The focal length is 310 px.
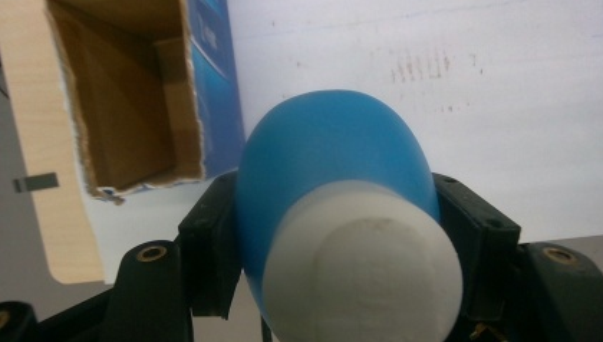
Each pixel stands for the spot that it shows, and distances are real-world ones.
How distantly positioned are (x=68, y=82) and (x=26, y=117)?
26.8 cm

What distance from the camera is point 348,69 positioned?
383mm

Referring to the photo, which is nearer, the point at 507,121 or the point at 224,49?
the point at 224,49

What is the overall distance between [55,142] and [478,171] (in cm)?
56.4

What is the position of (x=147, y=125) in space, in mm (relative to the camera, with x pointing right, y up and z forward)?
(-165, 48, 334)

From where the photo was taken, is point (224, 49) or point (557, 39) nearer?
point (224, 49)

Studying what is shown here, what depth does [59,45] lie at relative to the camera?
22.2cm

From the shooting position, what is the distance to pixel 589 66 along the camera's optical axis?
39.4 cm

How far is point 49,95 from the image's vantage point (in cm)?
40.7

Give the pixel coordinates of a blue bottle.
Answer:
(336, 177)

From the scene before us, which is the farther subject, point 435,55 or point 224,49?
point 435,55

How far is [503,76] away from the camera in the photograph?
397mm

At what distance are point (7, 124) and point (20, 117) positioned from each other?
94.7 cm

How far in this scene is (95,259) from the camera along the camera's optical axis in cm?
42.8

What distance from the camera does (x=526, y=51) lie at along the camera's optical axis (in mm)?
393

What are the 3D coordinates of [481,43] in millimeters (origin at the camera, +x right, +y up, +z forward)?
(222, 157, 381)

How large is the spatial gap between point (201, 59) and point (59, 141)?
11.86 inches

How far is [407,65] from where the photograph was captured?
0.382 meters
